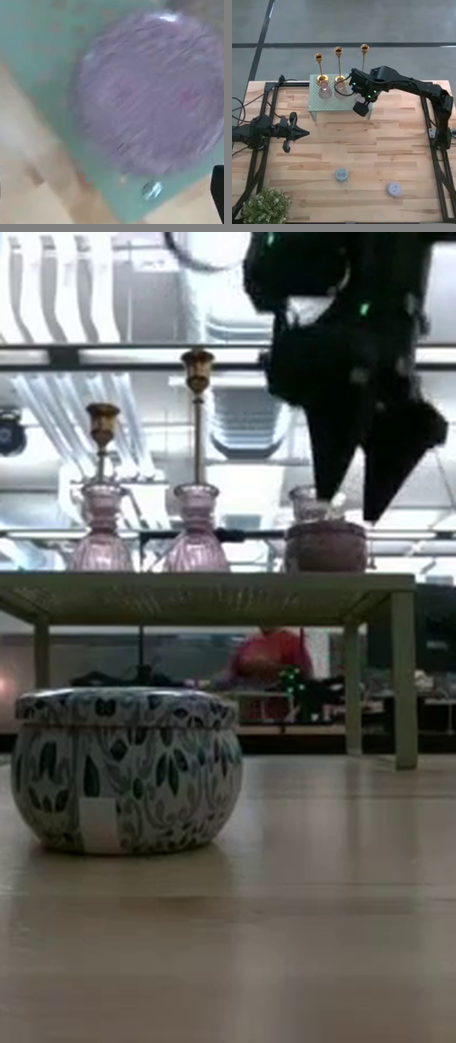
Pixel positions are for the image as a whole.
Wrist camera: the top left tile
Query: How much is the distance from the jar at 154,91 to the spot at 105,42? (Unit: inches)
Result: 1.0 inches
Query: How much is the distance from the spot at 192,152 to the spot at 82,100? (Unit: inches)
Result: 1.8 inches
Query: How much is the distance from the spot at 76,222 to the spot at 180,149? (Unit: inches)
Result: 8.3 inches
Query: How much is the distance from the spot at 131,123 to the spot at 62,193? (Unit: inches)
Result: 8.0 inches
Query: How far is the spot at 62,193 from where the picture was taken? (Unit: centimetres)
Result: 29.9 centimetres
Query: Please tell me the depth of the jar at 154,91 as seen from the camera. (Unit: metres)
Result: 0.119 metres
